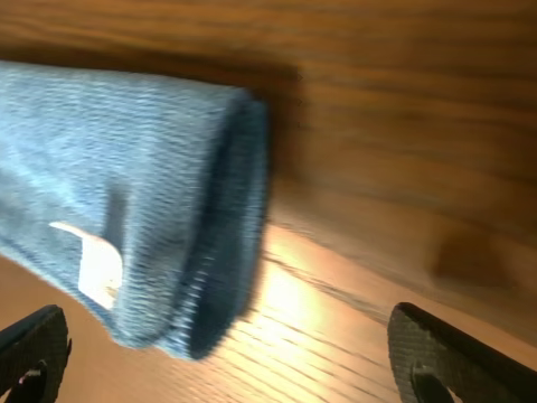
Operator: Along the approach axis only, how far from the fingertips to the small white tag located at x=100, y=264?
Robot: Measured along the approach axis, the fingertips are short of the small white tag located at x=100, y=264 by 1.7 in.
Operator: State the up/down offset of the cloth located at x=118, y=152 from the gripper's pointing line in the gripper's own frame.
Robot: The vertical component of the cloth located at x=118, y=152's offset from the gripper axis, in the wrist image, is 1.3 in up.
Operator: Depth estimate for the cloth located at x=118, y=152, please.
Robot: The cloth located at x=118, y=152 sits 5.0 in from the camera.
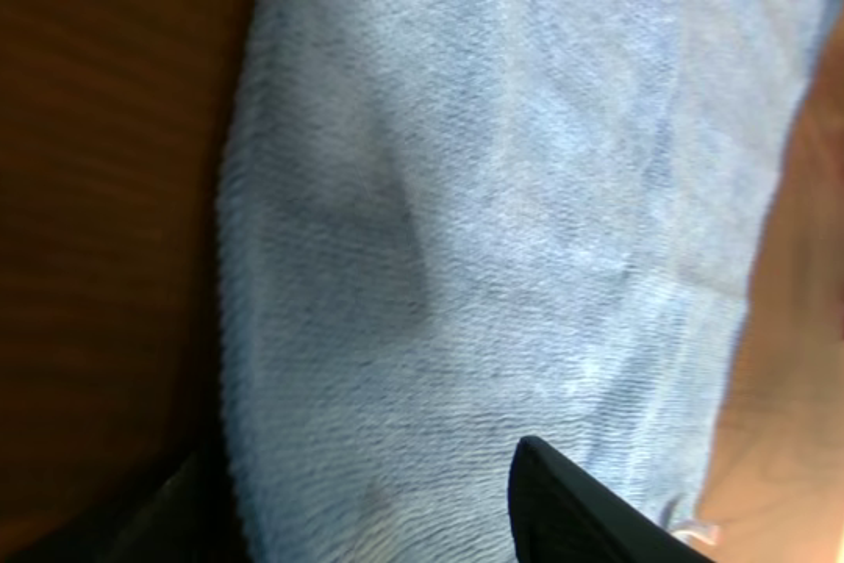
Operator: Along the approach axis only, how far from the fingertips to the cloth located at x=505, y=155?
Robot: Measured along the approach axis, the fingertips are short of the cloth located at x=505, y=155 by 2.5 in.
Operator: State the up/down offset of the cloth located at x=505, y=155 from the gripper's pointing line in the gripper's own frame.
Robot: The vertical component of the cloth located at x=505, y=155's offset from the gripper axis, in the wrist image, is 1.7 in up.
